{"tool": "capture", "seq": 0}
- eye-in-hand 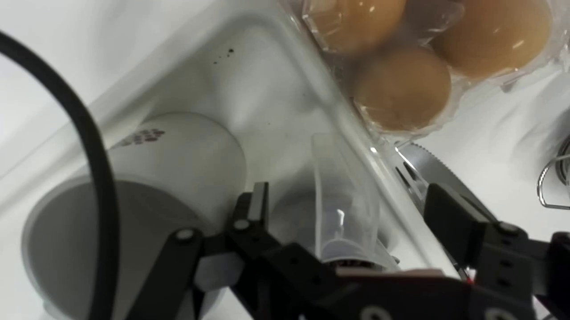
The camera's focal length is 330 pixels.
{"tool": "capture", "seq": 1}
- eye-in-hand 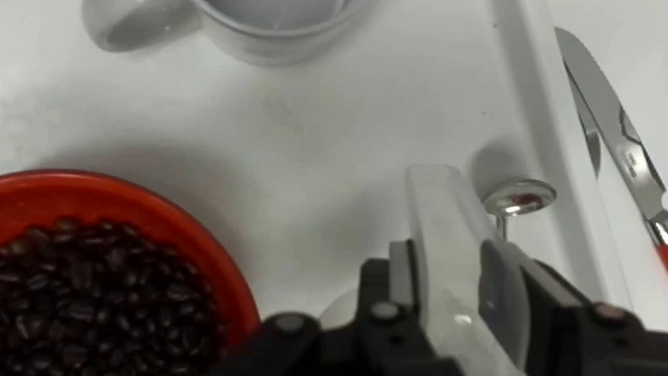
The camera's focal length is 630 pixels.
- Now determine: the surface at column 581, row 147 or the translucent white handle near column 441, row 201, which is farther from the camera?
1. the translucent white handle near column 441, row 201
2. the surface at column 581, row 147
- 2
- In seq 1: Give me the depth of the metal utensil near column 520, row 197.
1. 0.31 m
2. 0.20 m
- 1
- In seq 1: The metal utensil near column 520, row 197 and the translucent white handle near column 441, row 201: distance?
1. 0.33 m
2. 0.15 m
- 2
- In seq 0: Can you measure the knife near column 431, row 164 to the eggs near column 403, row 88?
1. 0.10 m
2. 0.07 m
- 1
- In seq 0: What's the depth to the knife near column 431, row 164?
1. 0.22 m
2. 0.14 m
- 1
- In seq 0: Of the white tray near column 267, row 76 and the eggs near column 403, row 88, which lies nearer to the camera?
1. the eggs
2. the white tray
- 1
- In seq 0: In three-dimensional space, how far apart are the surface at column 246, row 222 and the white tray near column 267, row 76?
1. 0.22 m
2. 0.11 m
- 2
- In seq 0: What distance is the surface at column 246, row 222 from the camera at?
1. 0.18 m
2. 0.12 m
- 2
